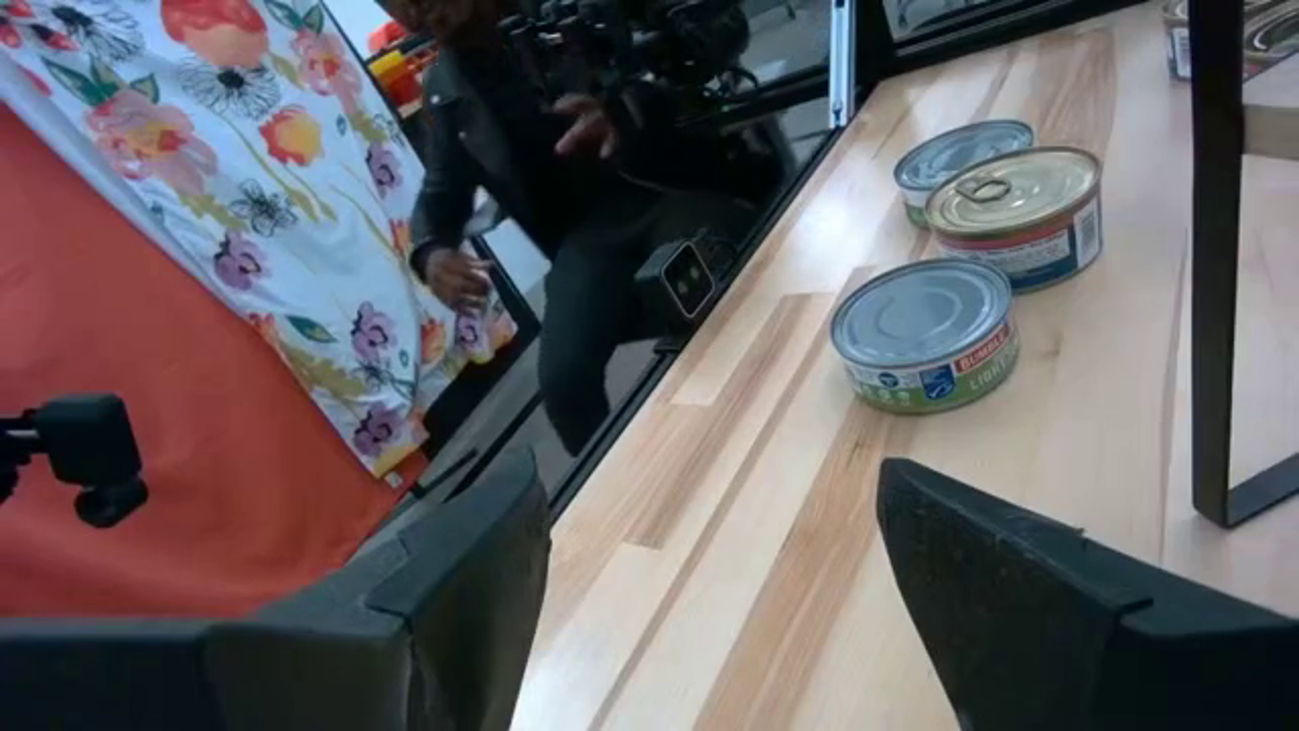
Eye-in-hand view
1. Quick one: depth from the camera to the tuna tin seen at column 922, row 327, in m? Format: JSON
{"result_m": 0.297}
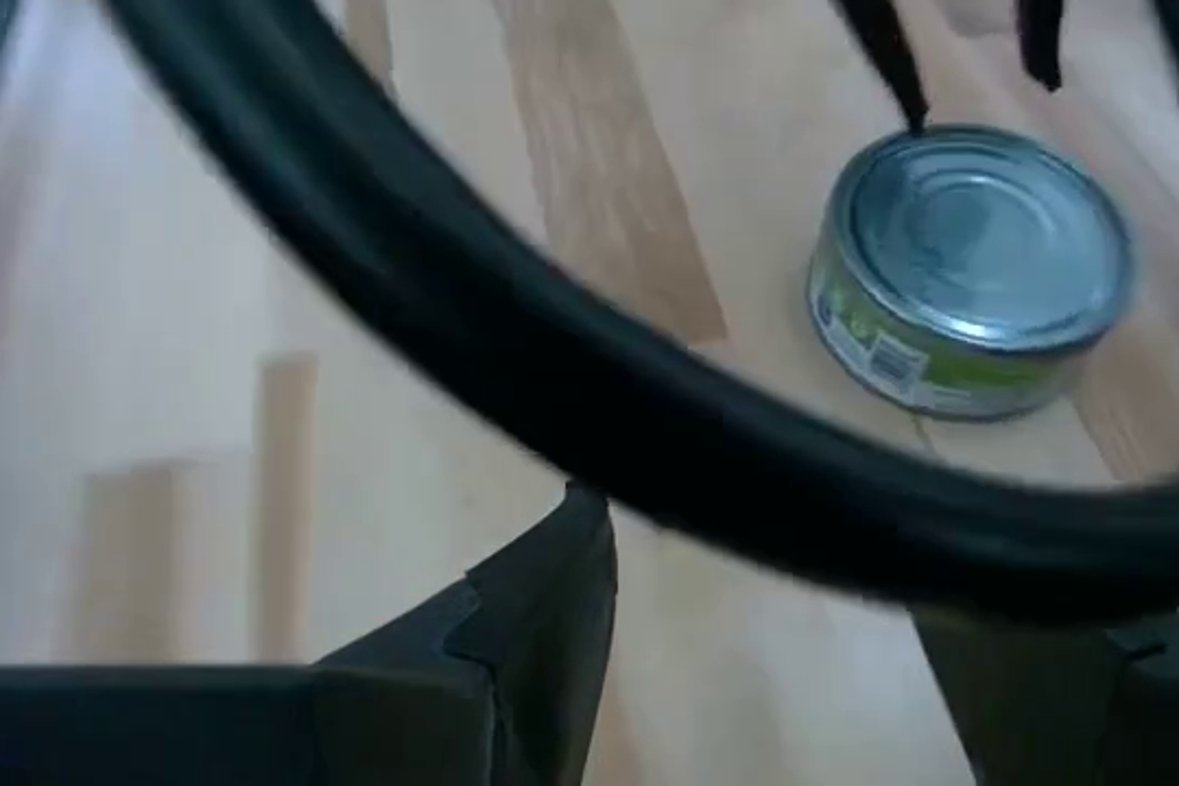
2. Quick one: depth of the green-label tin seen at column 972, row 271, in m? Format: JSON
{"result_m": 0.181}
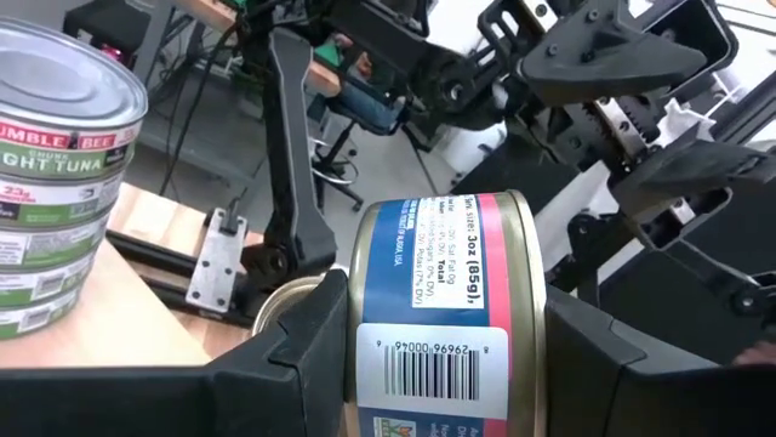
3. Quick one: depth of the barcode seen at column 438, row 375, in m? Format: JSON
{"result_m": 0.082}
